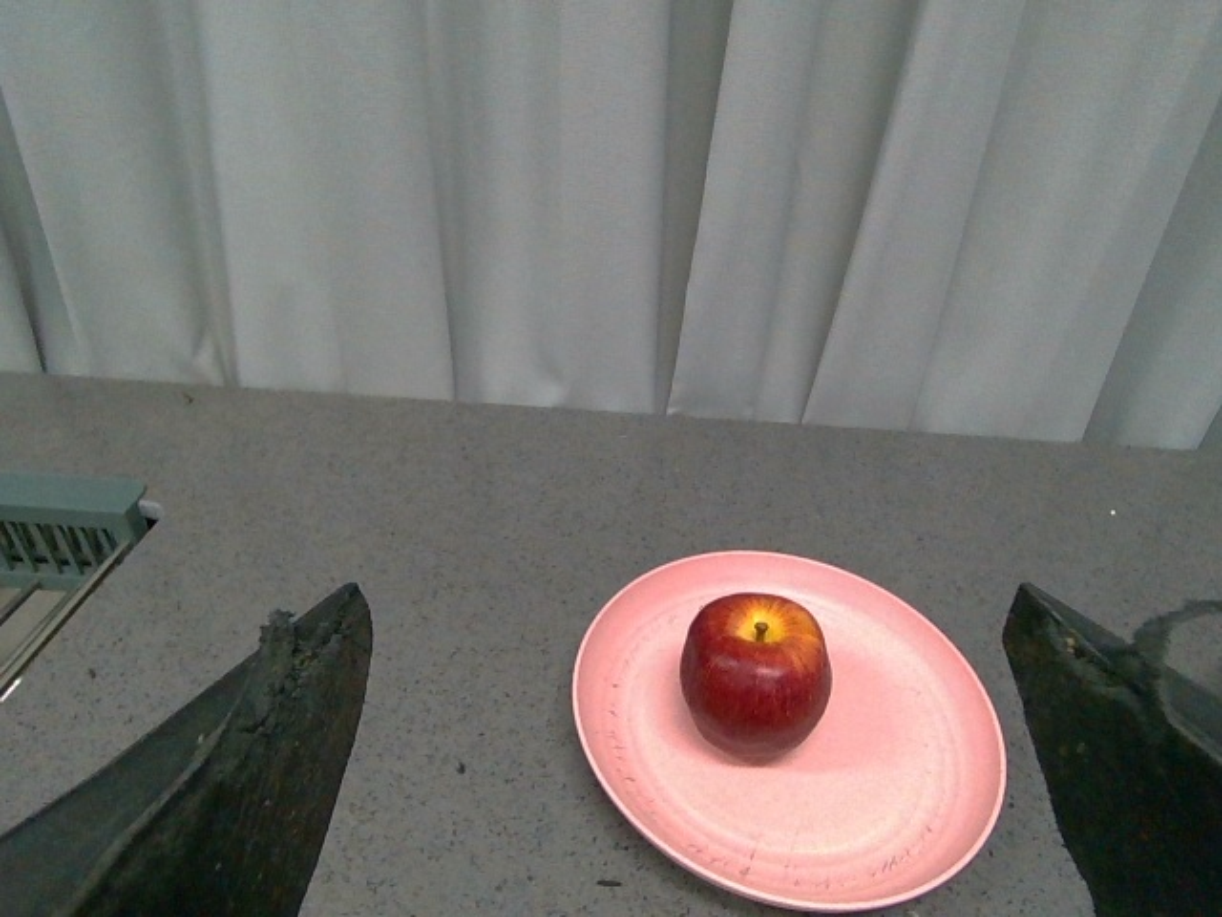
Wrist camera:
Q: If a waterline drawn on the image rose steadily from its bottom edge, which of the apple or the grey-green slotted fixture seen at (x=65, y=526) would it reach last?
A: The grey-green slotted fixture.
Q: Shooting from very close at one fixed distance, which of the apple or the plate seen at (x=881, y=807) would need more photos stitched together to cover all of it?
A: The plate.
Q: Does `assert z(the apple) <= z(the grey-green slotted fixture)` pass, with z the distance along the camera's optical axis?
A: Yes.
Q: If you rescaled a life-size picture of the apple to the real size of the plate seen at (x=881, y=807), would it get bigger?
A: Yes.
Q: If a level laser beam moves upward across the image from its bottom, which of the grey-green slotted fixture or the apple does it cross first?
A: The apple.
Q: Using a camera frame where z increases straight out from the lens, is the z value of the grey-green slotted fixture larger than that of the apple?
A: Yes.
